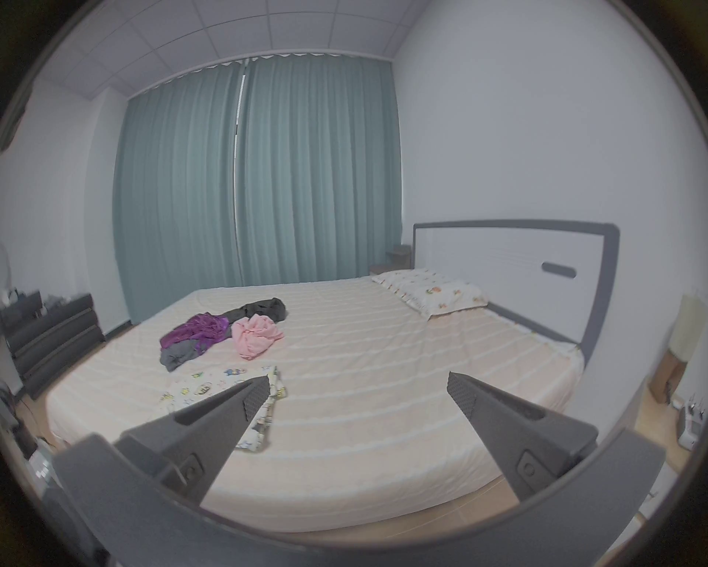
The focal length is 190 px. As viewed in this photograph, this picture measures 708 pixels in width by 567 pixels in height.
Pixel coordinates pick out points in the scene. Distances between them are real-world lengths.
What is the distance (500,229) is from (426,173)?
85.8 centimetres

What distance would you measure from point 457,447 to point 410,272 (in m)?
1.149

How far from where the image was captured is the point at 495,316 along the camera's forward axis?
78.3 cm

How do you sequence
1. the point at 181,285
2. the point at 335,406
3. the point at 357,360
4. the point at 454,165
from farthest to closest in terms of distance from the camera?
1. the point at 181,285
2. the point at 454,165
3. the point at 357,360
4. the point at 335,406

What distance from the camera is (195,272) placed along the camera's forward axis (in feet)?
5.098

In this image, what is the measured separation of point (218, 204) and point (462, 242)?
79.61 inches

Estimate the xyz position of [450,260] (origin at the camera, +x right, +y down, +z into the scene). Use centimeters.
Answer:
(64.5, -15.4, 118.1)

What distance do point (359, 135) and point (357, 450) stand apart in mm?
2206

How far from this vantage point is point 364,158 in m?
1.669

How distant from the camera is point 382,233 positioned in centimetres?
195.5

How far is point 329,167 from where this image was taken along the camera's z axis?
1613mm

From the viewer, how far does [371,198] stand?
5.924 feet

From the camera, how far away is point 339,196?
1.722 meters

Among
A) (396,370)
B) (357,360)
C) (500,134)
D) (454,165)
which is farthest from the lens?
(454,165)

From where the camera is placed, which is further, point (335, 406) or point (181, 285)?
point (181, 285)

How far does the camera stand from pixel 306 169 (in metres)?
1.583

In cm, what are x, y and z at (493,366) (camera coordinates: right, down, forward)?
(42.3, 24.7, 46.9)

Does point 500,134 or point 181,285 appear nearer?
point 500,134

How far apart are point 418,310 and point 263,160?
180.1 centimetres

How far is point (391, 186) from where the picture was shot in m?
1.795

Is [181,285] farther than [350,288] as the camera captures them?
Yes

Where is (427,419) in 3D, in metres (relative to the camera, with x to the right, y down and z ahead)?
(0.156, 0.289, 0.339)

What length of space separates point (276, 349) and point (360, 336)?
310 millimetres
